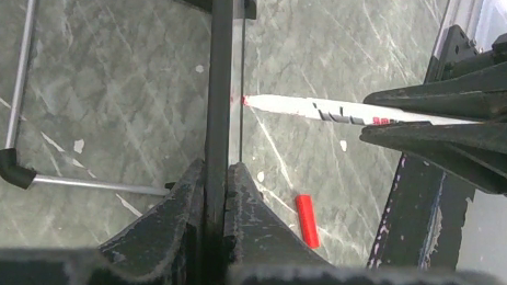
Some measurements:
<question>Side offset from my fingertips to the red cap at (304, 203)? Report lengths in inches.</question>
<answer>2.2 inches to the right</answer>
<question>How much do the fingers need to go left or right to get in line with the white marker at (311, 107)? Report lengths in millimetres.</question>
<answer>39 millimetres to the right</answer>
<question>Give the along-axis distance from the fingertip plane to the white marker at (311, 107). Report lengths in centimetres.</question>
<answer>Around 6.2 centimetres</answer>
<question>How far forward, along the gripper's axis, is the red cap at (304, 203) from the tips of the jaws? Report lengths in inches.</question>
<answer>Around 4.1 inches</answer>
